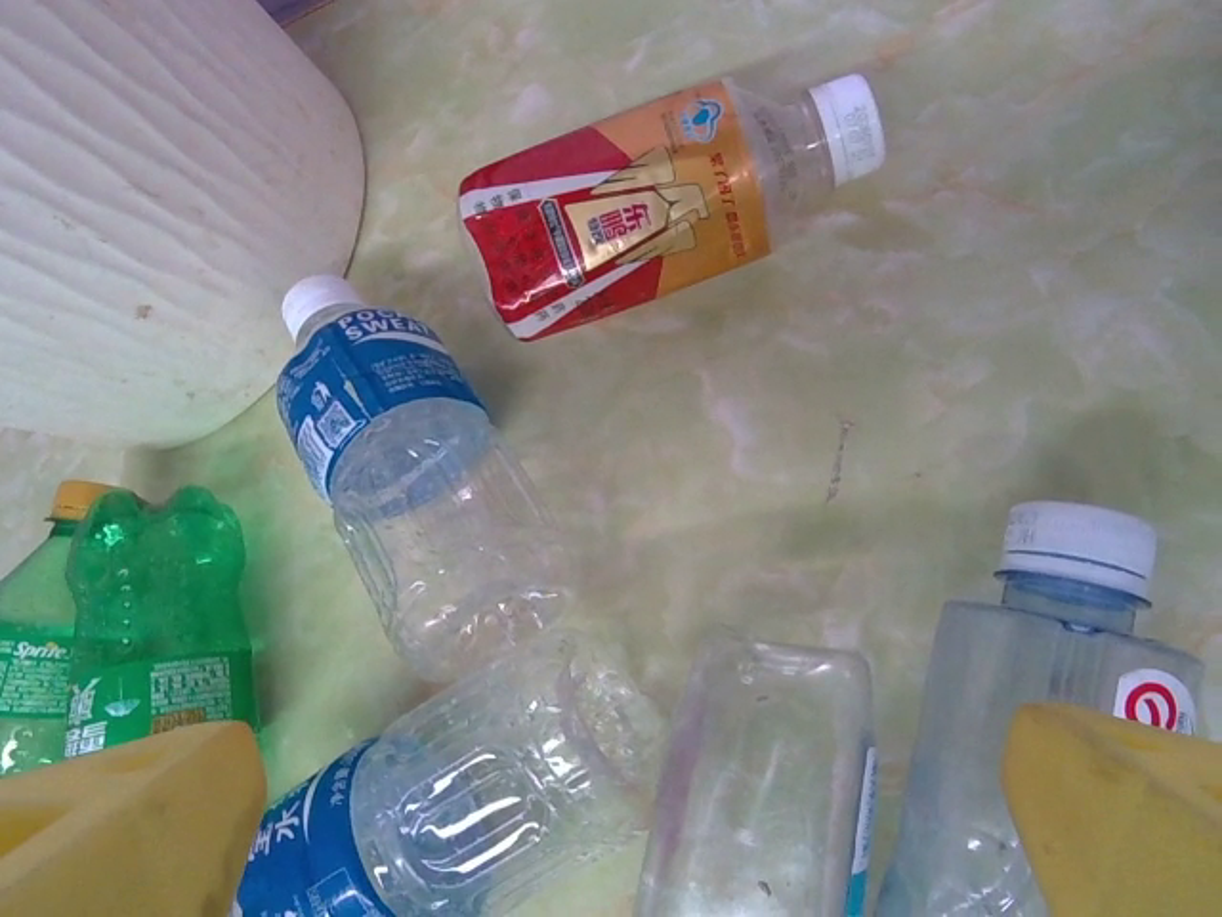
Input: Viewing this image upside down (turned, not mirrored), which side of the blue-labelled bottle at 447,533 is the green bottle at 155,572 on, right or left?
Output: right
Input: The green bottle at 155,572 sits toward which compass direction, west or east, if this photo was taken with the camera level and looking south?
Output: east
